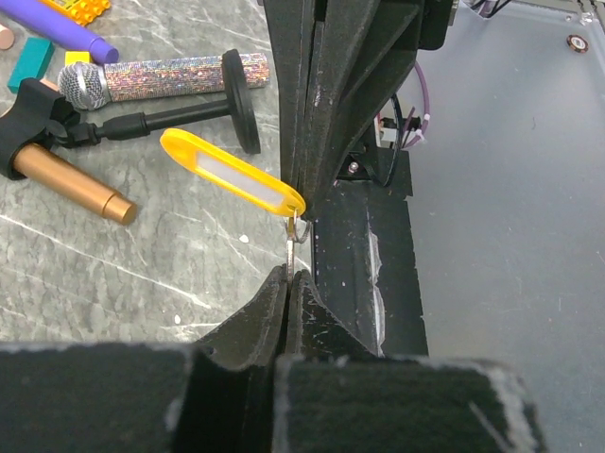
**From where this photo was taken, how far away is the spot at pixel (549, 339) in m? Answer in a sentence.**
In camera coordinates, the spot at pixel (549, 339) has a depth of 0.452 metres.

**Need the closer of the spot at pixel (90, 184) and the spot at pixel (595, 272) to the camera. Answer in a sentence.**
Of the spot at pixel (90, 184) and the spot at pixel (595, 272), the camera is closer to the spot at pixel (90, 184).

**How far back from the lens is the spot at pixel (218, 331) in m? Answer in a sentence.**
Relative to the camera, the spot at pixel (218, 331) sits at a depth of 0.090 metres.

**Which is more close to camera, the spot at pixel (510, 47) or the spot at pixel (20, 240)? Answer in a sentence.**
Comparing how far the spot at pixel (510, 47) and the spot at pixel (20, 240) are from the camera, the nearer is the spot at pixel (20, 240).

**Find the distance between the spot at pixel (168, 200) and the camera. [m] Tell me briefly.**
The spot at pixel (168, 200) sits 0.443 metres from the camera.

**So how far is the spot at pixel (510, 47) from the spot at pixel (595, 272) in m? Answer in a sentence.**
Measured in 3D, the distance from the spot at pixel (510, 47) to the spot at pixel (595, 272) is 0.379 metres.

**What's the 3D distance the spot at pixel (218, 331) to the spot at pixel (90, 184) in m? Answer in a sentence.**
Going straight from the spot at pixel (218, 331) to the spot at pixel (90, 184) covers 0.369 metres.

